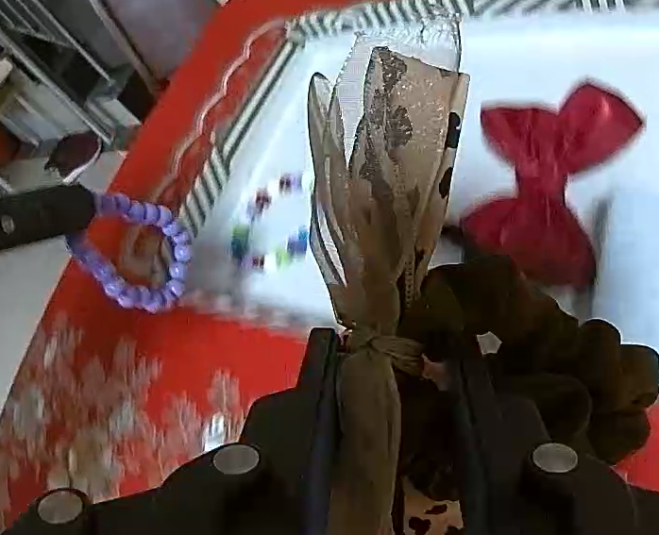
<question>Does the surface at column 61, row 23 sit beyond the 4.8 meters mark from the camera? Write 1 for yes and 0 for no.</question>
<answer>0</answer>
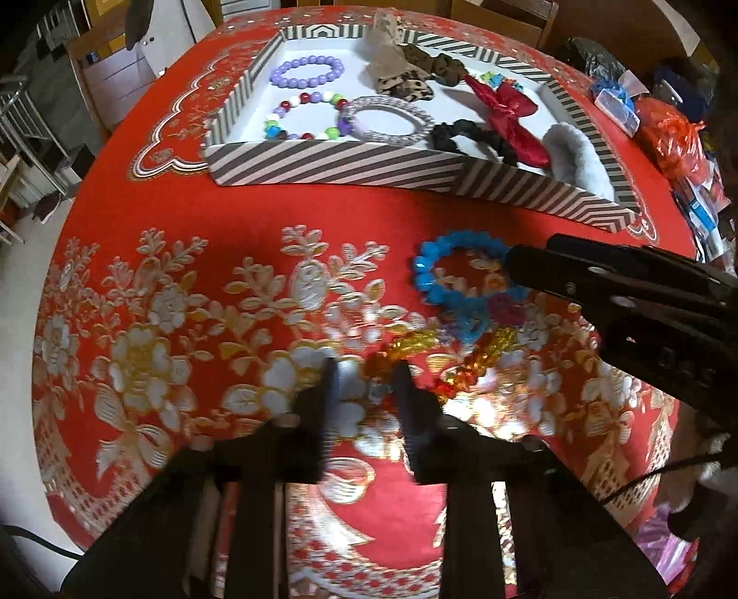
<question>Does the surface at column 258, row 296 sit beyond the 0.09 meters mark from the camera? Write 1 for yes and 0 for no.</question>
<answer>1</answer>
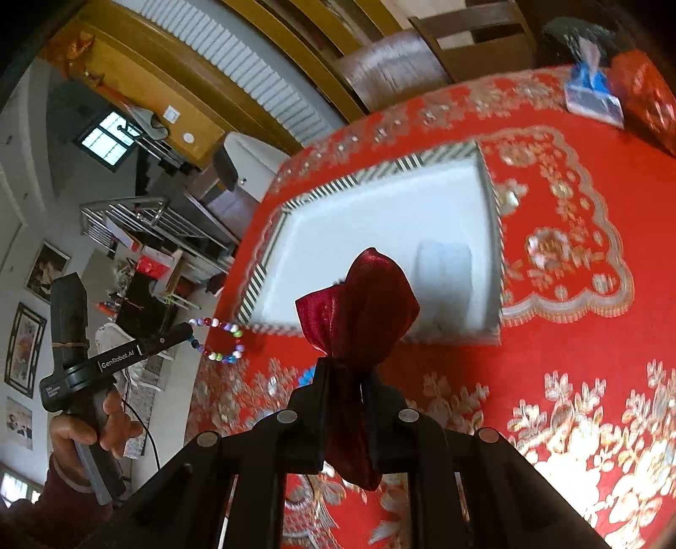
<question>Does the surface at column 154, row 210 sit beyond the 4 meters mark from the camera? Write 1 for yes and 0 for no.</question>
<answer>0</answer>
